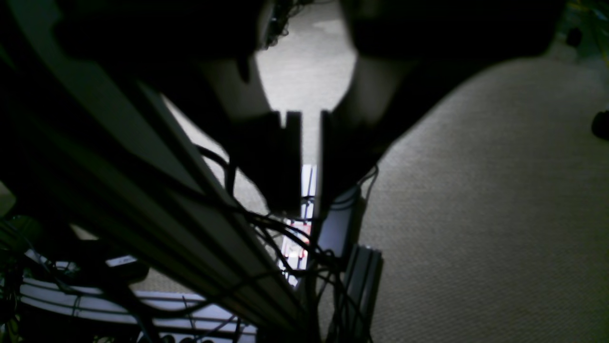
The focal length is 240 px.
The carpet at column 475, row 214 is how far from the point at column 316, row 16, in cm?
143.3cm
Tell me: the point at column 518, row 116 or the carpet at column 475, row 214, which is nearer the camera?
The carpet at column 475, row 214
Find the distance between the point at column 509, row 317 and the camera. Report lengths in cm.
45.8cm
